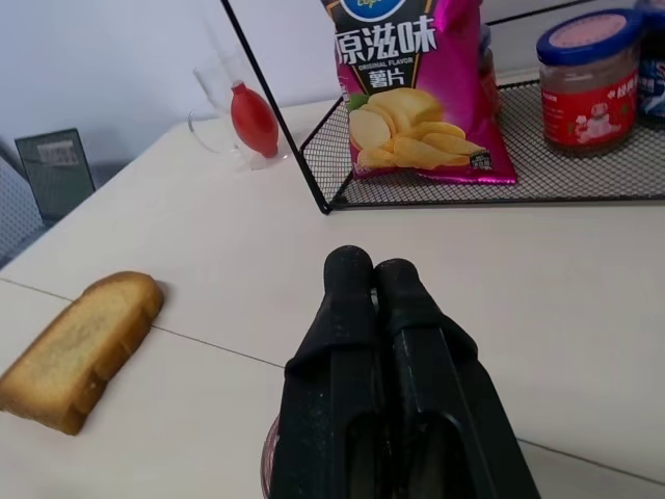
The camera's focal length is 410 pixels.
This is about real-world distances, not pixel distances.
Prompt: Please estimate how far pixel (x=591, y=30) lies from pixel (x=238, y=166). No need to be exact.
Response: 15 inches

Prompt: Figure out whether pixel (x=591, y=30) or pixel (x=238, y=166) is nearer the camera.
Response: pixel (x=591, y=30)

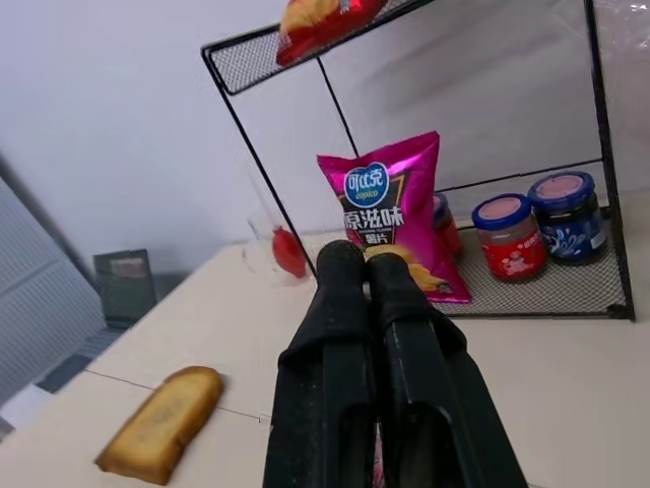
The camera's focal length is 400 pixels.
Prompt: Please estimate how far pixel (x=228, y=440) lies from pixel (x=290, y=29). No need to be exact.
Response: 16 inches

Prompt: Figure out whether pixel (x=431, y=77) or pixel (x=228, y=440) is nearer the camera.
Response: pixel (x=228, y=440)

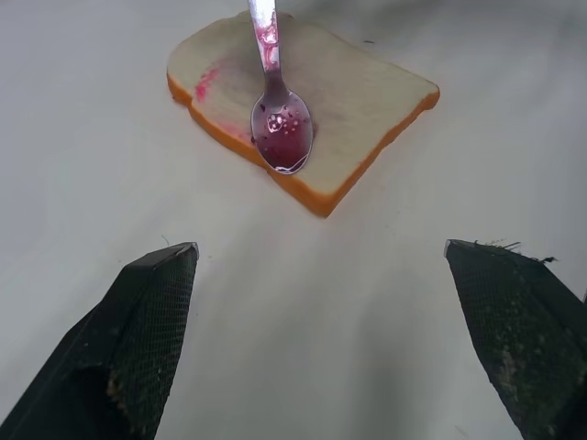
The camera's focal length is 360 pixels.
Prompt: Please estimate how far pixel (x=130, y=334) lies from pixel (x=544, y=97). No need to be exact.
Response: 10 inches

Prompt: Figure out whether pixel (x=130, y=334) or pixel (x=171, y=212) is nearer the camera.
Response: pixel (x=130, y=334)

